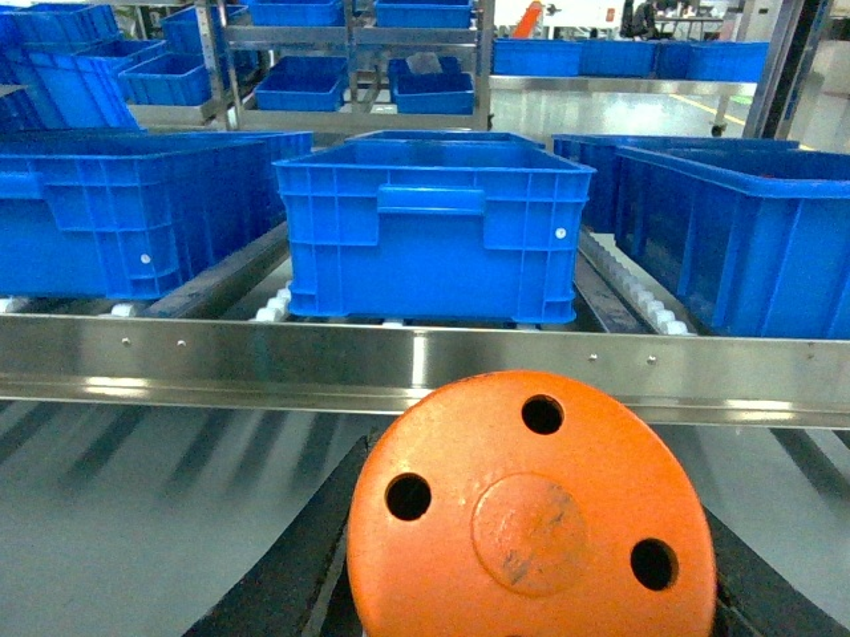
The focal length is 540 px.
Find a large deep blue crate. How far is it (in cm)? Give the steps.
Location: (408, 228)
Edge pixels: (289, 225), (577, 234)
Size in pixels = √((577 - 289)² + (234 - 225)²) = 288 px
Physical size ≈ 29.3 cm
Depth = focal length · physical size / size in pixels = 540 · 29.3 / 288 = 54.9 cm
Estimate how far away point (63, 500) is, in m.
0.814
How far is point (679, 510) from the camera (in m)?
0.067
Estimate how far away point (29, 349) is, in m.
0.542
